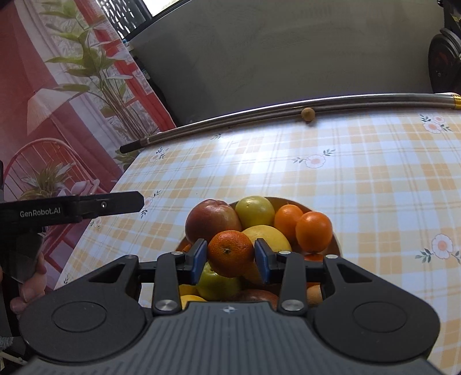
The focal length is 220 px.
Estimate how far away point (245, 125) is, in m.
0.469
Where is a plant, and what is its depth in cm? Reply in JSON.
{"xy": [47, 183], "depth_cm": 61.6}
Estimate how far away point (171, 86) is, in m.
1.575
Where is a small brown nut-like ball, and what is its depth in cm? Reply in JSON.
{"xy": [308, 113], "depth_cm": 36.9}
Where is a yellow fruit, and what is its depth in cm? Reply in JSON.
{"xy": [255, 210], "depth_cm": 23.1}
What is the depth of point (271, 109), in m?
0.425
